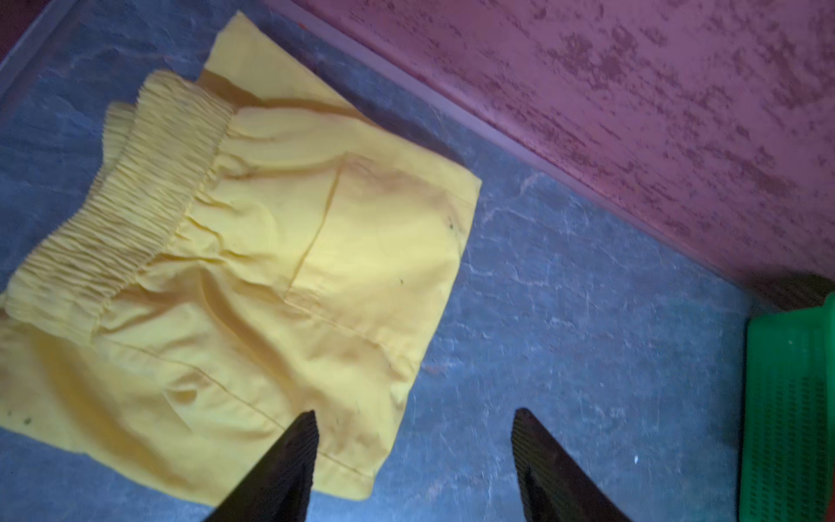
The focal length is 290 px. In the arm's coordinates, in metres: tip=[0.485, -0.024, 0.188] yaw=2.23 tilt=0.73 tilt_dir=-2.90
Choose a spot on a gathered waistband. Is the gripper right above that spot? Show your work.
Gathered waistband: pixel (135, 199)
Going straight down, the gripper lands at: (347, 364)
Error right in the image ≈ -0.144 m
Error up in the image ≈ 0.106 m
Image right, in the arm's axes = (cos(yaw), sin(yaw)) = (cos(2.23), sin(2.23)) = (-0.612, 0.790)
Image up, in the arm's axes = (-sin(yaw), cos(yaw)) = (-0.790, -0.612)
Move = error right × image right + error up × image up = -0.144 × (-0.612, 0.790) + 0.106 × (-0.790, -0.612) = (0.004, -0.179) m
Goal = tip + move = (0.485, -0.024) + (0.004, -0.179) = (0.489, -0.203) m
Distance to move = √(0.004² + (-0.179)²) = 0.179 m
Lined up (within 0.02 m)? 0.179 ≥ 0.02, so no
